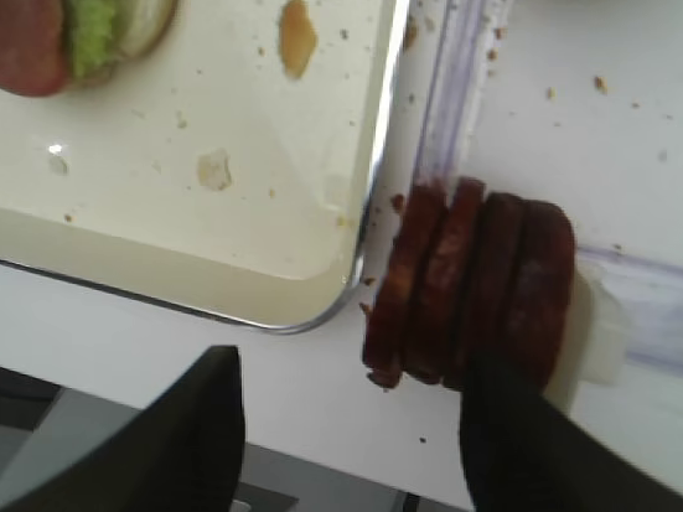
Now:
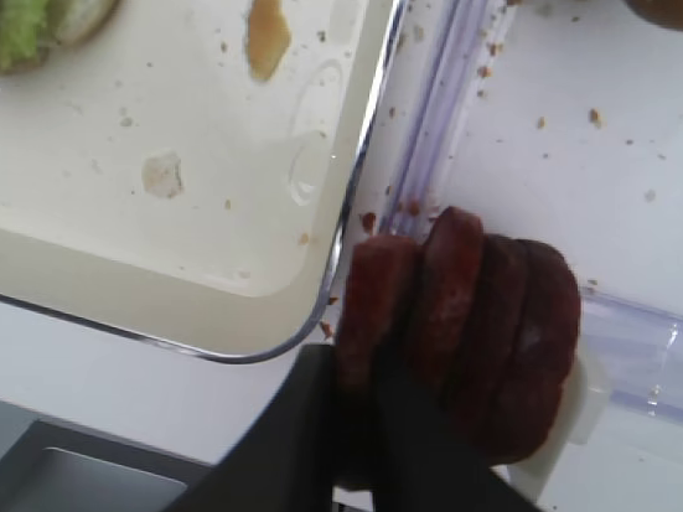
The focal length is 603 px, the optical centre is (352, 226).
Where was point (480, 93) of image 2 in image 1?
[490, 74]
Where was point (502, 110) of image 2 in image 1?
[512, 87]
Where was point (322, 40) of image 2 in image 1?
[345, 37]
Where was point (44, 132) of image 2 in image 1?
[113, 138]
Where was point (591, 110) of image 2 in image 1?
[596, 78]
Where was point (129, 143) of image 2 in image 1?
[184, 142]
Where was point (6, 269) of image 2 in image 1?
[83, 258]
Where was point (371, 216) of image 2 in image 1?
[399, 197]
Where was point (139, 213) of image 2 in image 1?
[194, 206]
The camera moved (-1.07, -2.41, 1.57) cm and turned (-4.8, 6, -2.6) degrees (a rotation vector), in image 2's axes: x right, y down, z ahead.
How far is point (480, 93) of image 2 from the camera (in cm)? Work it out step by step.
In image 1: (490, 74)
Lens distortion: small
Without the rotation = (490, 74) rotated by (4.8, -6, 2.6) degrees = (435, 28)
Parallax in y = 28 - 93 = -65 px
Pixels from centre = 28 - 226 = -198 px
Depth = (focal length * move down - pixels from centre * move ahead) / parallax = (603 * (-2.41) - (-198) * 1.57) / (-65) = (-1453.23 - (-310.86)) / (-65) = -1142.37 / (-65) = 17.6 cm
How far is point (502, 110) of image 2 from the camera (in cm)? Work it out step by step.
In image 1: (512, 87)
Lens distortion: small
Without the rotation = (512, 87) rotated by (4.8, -6, 2.6) degrees = (456, 42)
Parallax in y = 42 - 110 = -68 px
Pixels from centre = 42 - 226 = -184 px
Depth = (focal length * move down - pixels from centre * move ahead) / parallax = (603 * (-2.41) - (-184) * 1.57) / (-68) = (-1453.23 - (-288.88)) / (-68) = -1164.35 / (-68) = 17.1 cm
